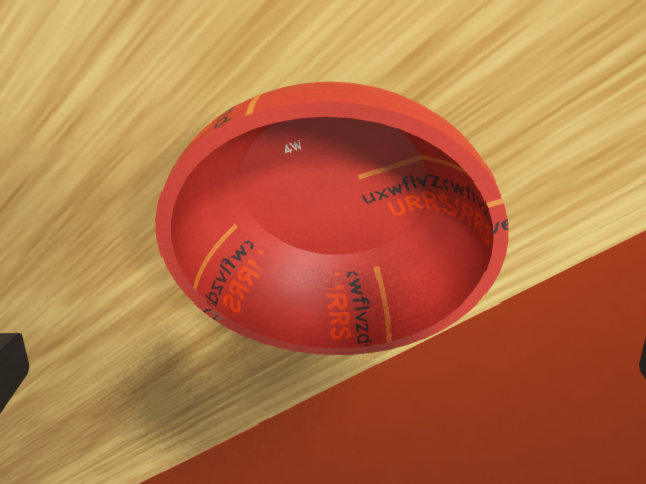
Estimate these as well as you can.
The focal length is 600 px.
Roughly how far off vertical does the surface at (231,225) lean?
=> 43 deg
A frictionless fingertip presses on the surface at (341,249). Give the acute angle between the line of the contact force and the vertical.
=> 1 deg
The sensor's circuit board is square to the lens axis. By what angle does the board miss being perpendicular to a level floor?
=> 46 deg
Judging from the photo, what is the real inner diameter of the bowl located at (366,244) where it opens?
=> 77 mm
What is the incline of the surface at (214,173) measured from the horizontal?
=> 49 deg
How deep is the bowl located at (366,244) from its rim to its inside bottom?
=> 25 mm
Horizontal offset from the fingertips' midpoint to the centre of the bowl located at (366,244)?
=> 24 mm
